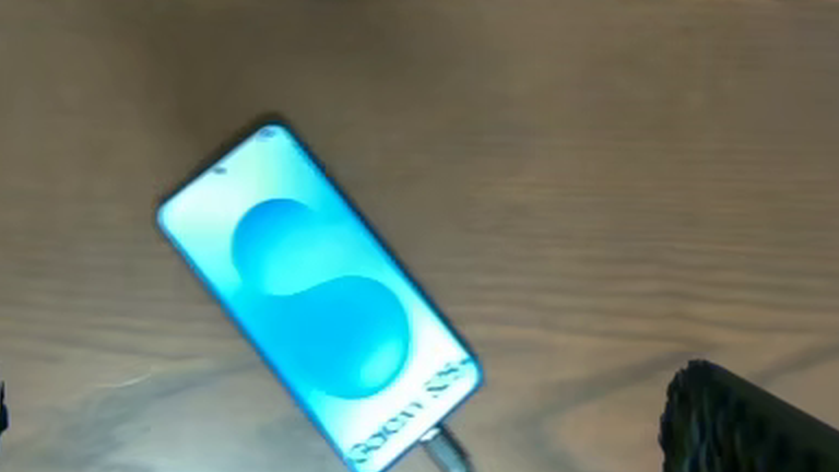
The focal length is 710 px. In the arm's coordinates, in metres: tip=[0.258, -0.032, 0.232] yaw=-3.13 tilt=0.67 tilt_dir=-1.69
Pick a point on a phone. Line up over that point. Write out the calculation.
Phone: at (361, 348)
Spot straight below the gripper: (273, 328)
Error right in the image ~ 0.041 m
Error up in the image ~ -0.008 m
Image right, in the arm's axes = (cos(yaw), sin(yaw)) = (cos(-3.13), sin(-3.13)) = (-1.000, -0.012)
Image up, in the arm's axes = (-sin(yaw), cos(yaw)) = (0.012, -1.000)
Move = error right * image right + error up * image up = 0.041 * (-1.000, -0.012) + (-0.008) * (0.012, -1.000) = (-0.041, 0.008) m
Goal = tip + move = (0.258, -0.032) + (-0.041, 0.008) = (0.217, -0.024) m
Length of the move = sqrt((-0.041)**2 + 0.008**2) = 0.042 m
Lined up already (within 0.02 m)? 0.042 >= 0.02, so no
